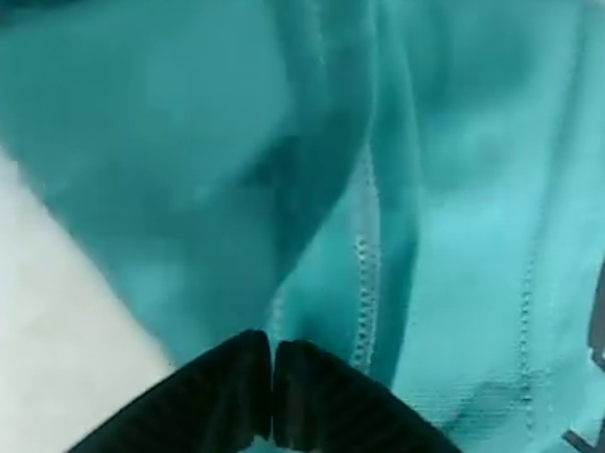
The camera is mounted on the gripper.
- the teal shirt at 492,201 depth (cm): 14.9
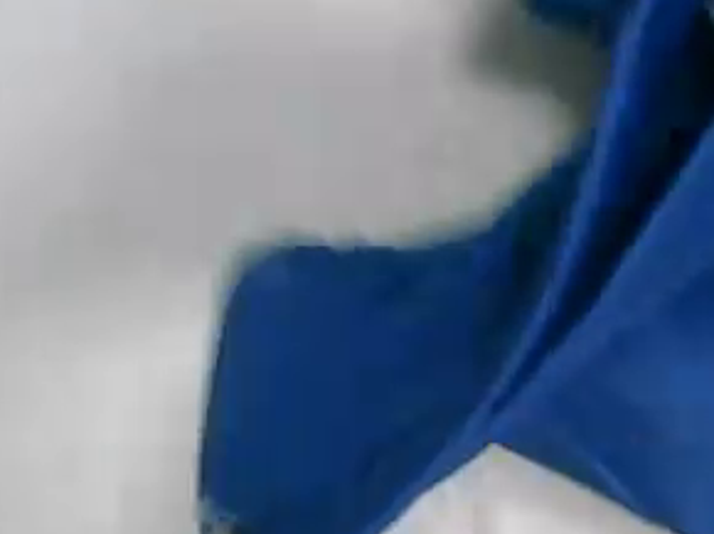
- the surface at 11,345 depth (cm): 27.5
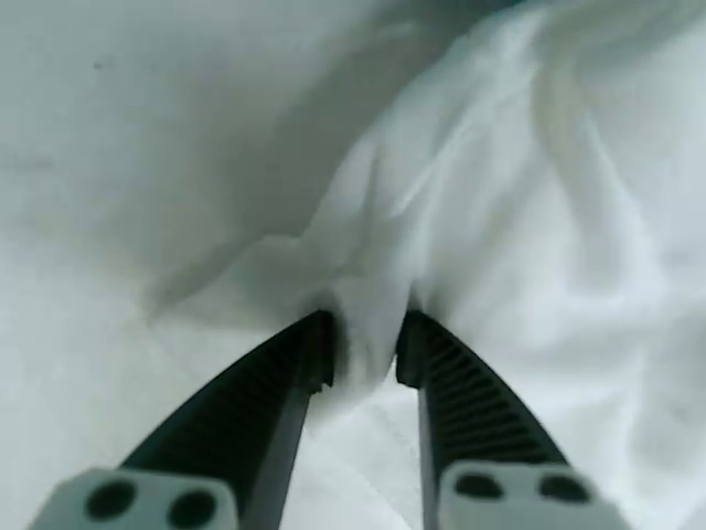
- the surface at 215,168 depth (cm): 10.6
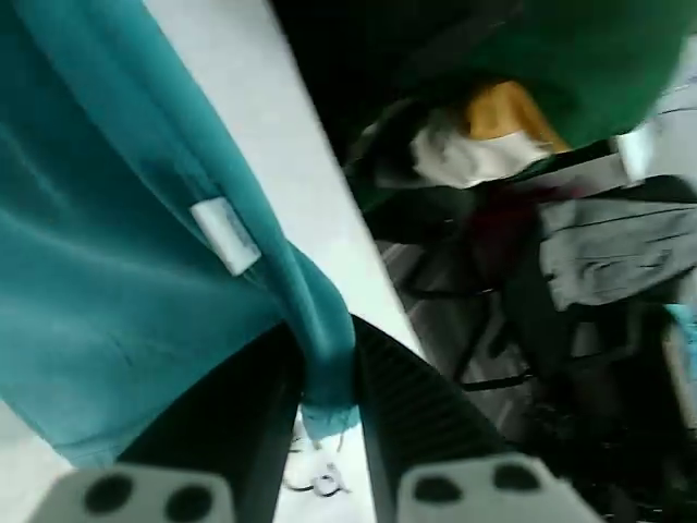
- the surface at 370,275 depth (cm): 53.9
